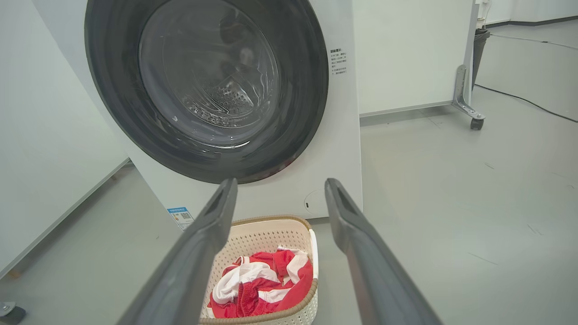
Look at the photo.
laundry basket pixel	(266, 234)
